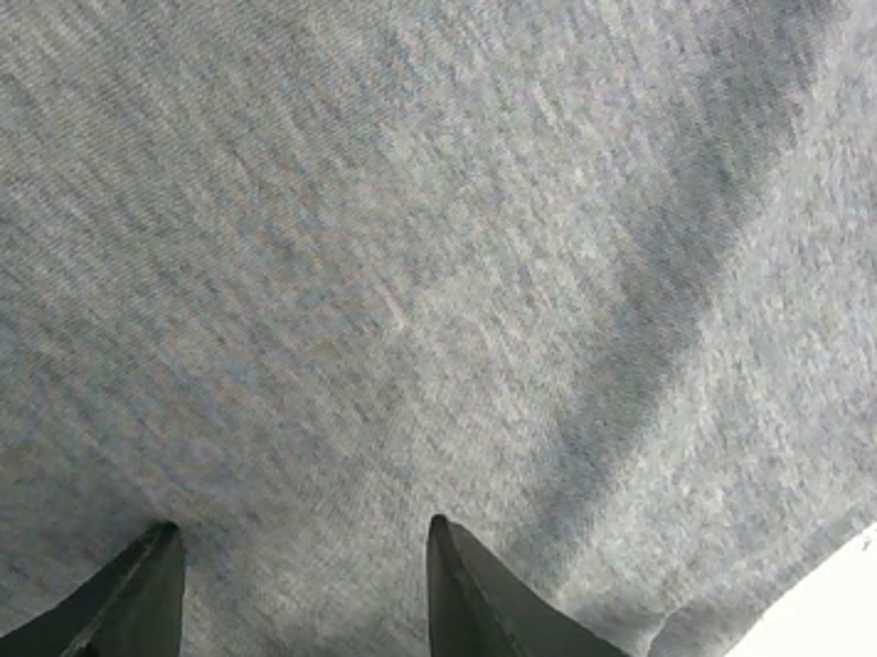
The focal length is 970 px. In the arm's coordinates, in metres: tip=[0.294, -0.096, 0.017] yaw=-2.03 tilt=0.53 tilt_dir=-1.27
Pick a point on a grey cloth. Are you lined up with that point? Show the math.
Grey cloth: pixel (3, 200)
Where the gripper would land: (274, 512)
Gap right in the image ≈ -0.035 m
Gap up in the image ≈ 0.057 m
Image right, in the arm's axes = (cos(yaw), sin(yaw)) = (cos(-2.03), sin(-2.03)) = (-0.443, -0.896)
Image up, in the arm's axes = (-sin(yaw), cos(yaw)) = (0.896, -0.443)
Move = gap right * image right + gap up * image up = -0.035 * (-0.443, -0.896) + 0.057 * (0.896, -0.443) = (0.067, 0.006) m
Target = tip + move = (0.294, -0.096) + (0.067, 0.006) = (0.361, -0.090) m
Length of the move = sqrt(0.067^2 + 0.006^2) = 0.067 m
Lined up (within 0.02 m)? 0.067 >= 0.02, so no
